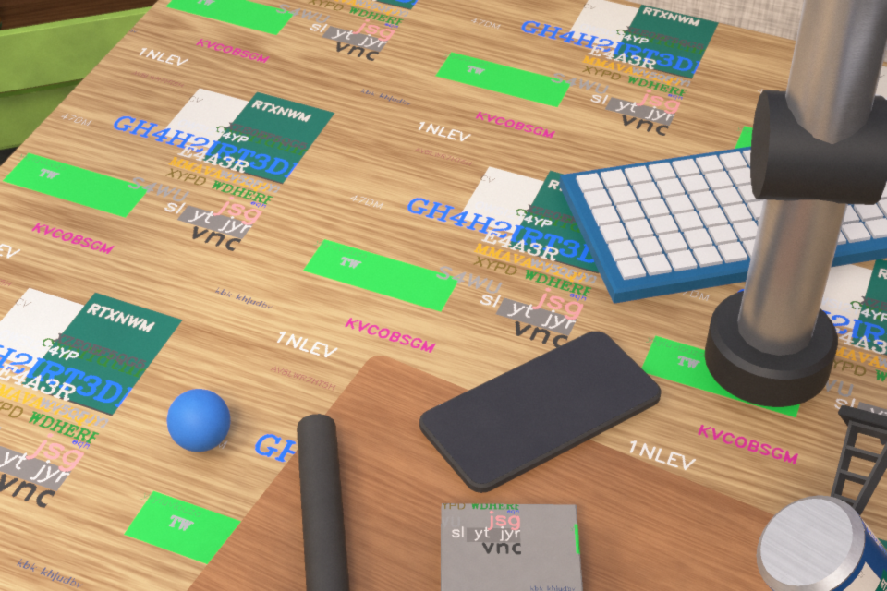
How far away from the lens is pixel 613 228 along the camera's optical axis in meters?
1.114

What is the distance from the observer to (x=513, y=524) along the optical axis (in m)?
0.911

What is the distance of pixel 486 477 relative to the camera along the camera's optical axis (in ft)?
3.152

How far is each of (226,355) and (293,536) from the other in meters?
0.159

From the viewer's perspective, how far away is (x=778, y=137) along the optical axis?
0.882 meters

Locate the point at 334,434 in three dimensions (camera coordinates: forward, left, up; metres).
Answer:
(0.970, 0.068, -0.087)

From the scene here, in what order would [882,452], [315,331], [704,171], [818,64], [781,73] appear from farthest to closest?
1. [781,73]
2. [704,171]
3. [315,331]
4. [818,64]
5. [882,452]

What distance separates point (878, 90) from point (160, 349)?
0.623m

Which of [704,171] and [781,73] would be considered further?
[781,73]

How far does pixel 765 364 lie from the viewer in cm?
99.8

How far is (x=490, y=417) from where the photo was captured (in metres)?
0.996

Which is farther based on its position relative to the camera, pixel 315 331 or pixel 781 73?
pixel 781 73

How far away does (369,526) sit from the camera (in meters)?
0.943

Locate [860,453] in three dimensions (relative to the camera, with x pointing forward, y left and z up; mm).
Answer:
(804, -217, -82)

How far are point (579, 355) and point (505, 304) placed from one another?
7.4cm

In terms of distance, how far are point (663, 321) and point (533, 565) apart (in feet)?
0.818

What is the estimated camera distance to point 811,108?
0.873m
